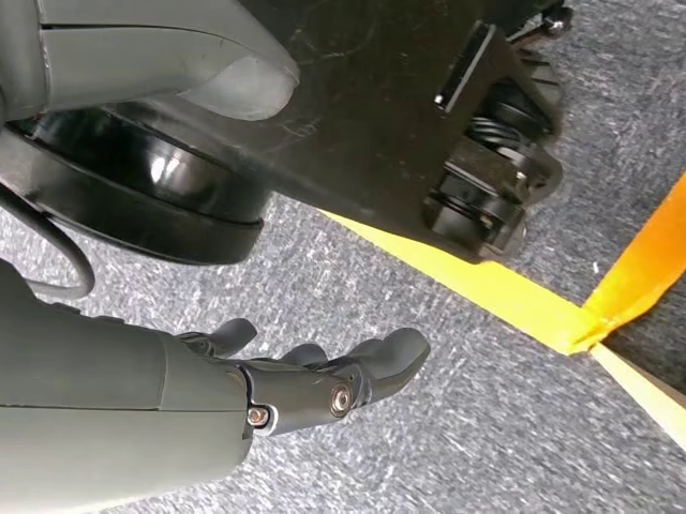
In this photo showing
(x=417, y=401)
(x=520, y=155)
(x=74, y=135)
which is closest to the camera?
(x=74, y=135)

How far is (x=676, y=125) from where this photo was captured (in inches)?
19.54

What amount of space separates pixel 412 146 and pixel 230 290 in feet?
1.673

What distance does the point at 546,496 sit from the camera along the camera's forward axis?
1.701 ft

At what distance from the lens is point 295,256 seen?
0.624 metres

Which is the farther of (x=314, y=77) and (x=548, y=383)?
(x=548, y=383)

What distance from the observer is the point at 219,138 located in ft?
0.466

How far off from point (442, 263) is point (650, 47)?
30.0 centimetres

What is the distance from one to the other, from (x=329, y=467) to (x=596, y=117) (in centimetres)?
50.4

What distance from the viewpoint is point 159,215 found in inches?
5.80

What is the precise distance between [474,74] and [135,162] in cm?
12.8

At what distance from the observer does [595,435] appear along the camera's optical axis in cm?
50.6

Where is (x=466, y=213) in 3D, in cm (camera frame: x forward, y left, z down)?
(24.6, -6.1, -2.2)

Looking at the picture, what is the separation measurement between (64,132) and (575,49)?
1.806 feet

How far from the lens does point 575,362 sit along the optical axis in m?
0.516

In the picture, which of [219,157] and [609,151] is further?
[609,151]

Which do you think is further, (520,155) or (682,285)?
(682,285)

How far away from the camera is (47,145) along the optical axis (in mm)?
134

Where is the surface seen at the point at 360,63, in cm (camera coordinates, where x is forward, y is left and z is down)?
(15.6, -0.6, -6.3)

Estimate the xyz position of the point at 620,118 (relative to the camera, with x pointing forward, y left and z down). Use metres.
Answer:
(0.514, -0.283, -0.143)

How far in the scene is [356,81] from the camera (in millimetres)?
158

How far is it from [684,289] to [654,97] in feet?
0.631

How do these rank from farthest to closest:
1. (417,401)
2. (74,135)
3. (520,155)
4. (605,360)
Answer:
(417,401)
(605,360)
(520,155)
(74,135)
